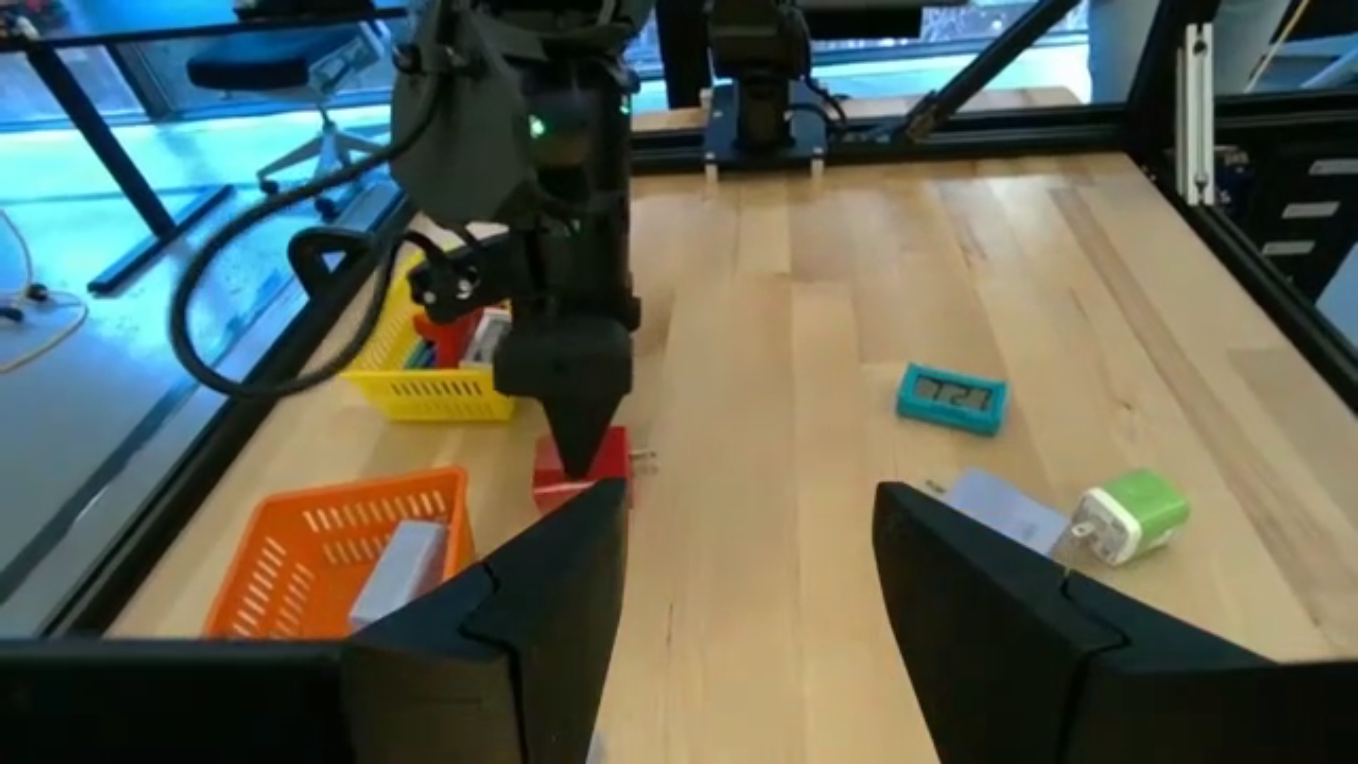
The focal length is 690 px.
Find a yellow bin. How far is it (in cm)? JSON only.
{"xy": [412, 393], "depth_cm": 44.7}
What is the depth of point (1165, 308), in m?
0.489
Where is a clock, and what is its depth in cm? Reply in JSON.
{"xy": [949, 400], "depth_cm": 43.0}
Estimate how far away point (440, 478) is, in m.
0.367
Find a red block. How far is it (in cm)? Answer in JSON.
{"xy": [548, 487], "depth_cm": 40.6}
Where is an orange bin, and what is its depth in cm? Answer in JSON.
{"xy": [323, 529], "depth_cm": 37.6}
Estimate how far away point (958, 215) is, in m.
0.608
